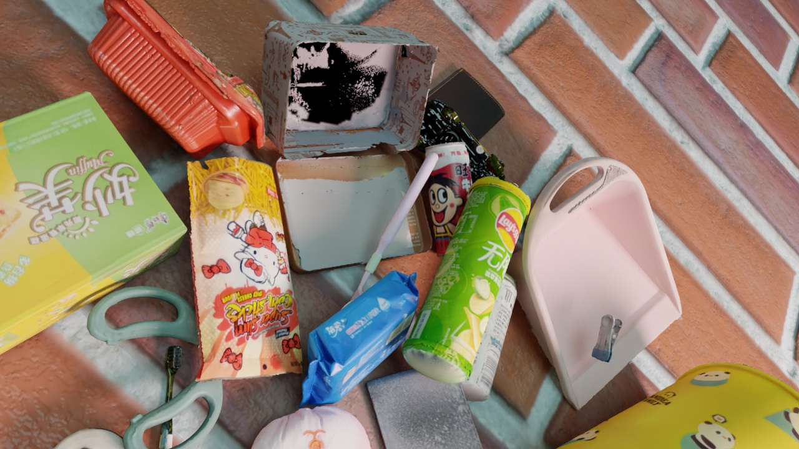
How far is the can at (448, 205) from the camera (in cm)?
68.8
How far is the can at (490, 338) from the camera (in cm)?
66.1
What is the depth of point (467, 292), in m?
0.56
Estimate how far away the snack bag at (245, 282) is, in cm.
54.9
